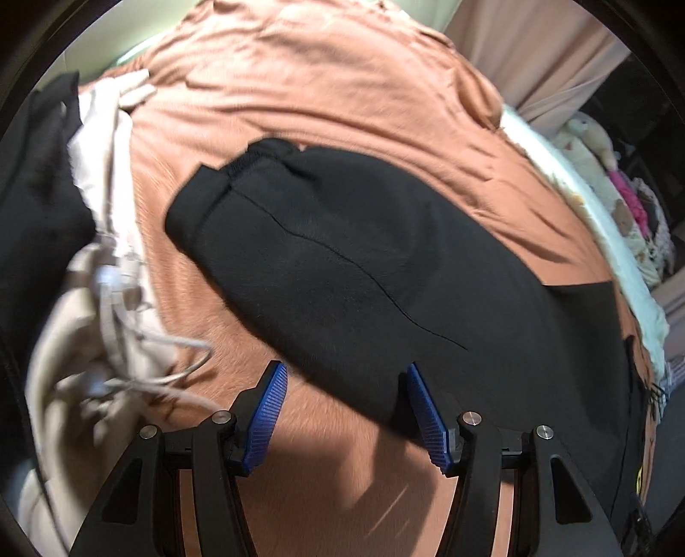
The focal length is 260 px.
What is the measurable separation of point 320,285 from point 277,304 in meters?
0.021

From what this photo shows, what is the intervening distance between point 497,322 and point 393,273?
0.282ft

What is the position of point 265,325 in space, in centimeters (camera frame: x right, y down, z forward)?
(-3.5, 1.4, 11.2)

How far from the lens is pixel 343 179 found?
152mm

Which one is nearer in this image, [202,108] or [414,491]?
[414,491]

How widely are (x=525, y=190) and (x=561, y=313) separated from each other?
26.9 cm

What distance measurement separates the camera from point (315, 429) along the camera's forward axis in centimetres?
10.0

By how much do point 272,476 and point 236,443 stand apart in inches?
1.49

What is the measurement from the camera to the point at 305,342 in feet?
0.369

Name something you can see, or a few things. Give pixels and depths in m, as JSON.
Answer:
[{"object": "black fabric sleeve", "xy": [342, 266], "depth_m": 0.127}]

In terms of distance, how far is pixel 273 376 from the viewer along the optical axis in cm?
9.6

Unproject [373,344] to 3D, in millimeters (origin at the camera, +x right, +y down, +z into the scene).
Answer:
(14, 24, 120)

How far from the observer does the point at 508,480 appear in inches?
4.59

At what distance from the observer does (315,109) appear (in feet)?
0.606

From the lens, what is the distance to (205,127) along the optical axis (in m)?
0.153

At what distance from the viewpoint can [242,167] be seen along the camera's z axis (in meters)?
0.140

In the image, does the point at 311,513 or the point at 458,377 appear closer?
the point at 311,513

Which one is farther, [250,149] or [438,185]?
[438,185]
